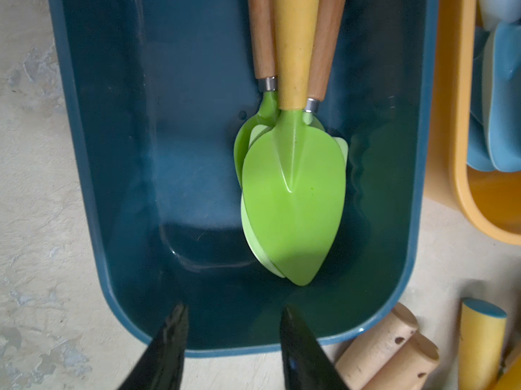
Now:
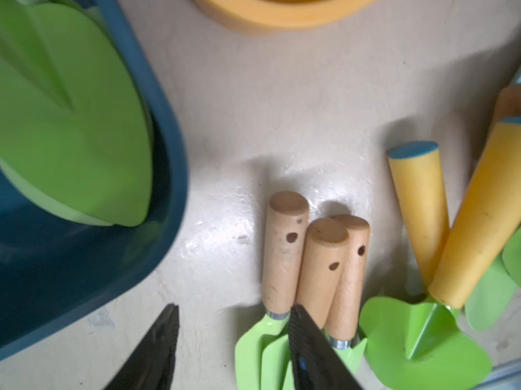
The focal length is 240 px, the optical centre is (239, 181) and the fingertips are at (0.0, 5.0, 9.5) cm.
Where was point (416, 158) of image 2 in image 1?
[489, 317]
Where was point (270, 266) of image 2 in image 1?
[366, 353]
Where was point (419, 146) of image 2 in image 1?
[492, 308]
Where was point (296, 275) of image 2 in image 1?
[381, 367]
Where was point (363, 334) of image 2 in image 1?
out of view
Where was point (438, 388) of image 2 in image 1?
out of view
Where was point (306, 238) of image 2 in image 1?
[406, 344]
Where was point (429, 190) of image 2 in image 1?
[492, 344]
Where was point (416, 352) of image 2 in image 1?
out of view
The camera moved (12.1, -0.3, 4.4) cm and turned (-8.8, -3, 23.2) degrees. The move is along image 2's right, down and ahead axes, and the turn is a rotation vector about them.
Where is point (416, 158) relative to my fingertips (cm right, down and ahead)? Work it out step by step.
Match in image 1: (489, 317)
Lens distortion: small
With the camera's turn undone = (489, 317) rotated by (8.8, 3, -23.2) degrees = (533, 169)
Parallax in x = 533 - 416 = 117 px
Pixels from centre = 533 - 239 = 294 px
Depth = (focal length * move right - pixels from centre * move ahead) / parallax = (240 * 12.1 - 294 * 4.4) / 117 = (2904 - 1293.6) / 117 = 1610.4 / 117 = 13.8 cm
Right of the camera ~ 10.3 cm
Down from the camera ~ -1.2 cm
Offset = (right, down, depth) - fingertips = (10.3, -1.2, 13.8) - (0.0, 5.0, 9.5) = (10.3, -6.2, 4.3) cm
Between the fingers? no
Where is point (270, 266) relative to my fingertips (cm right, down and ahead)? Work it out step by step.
Match in image 1: (366, 353)
Lens distortion: small
With the camera's turn undone = (366, 353) rotated by (8.8, 3, -23.2) degrees = (421, 247)
Parallax in x = 421 - 270 = 151 px
Pixels from centre = 421 - 239 = 182 px
Depth = (focal length * move right - pixels from centre * move ahead) / parallax = (240 * 12.1 - 182 * 4.4) / 151 = (2904 - 800.8) / 151 = 2103.2 / 151 = 13.9 cm
Right of the camera ~ 1.8 cm
Down from the camera ~ 4.6 cm
Offset = (right, down, depth) - fingertips = (1.8, 4.6, 13.9) - (0.0, 5.0, 9.5) = (1.8, -0.4, 4.4) cm
Between the fingers? no
